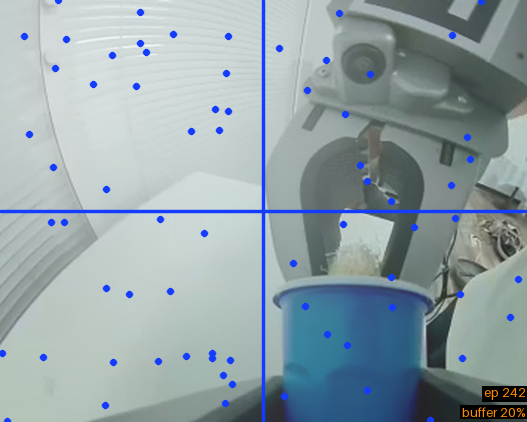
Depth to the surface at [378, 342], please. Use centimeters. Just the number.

5.2

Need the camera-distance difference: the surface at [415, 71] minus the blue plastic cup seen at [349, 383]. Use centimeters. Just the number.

2.4

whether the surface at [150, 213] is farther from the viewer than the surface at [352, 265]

yes

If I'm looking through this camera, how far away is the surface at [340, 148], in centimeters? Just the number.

9.8

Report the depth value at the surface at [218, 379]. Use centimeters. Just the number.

20.6

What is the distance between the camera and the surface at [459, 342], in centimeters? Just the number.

13.7

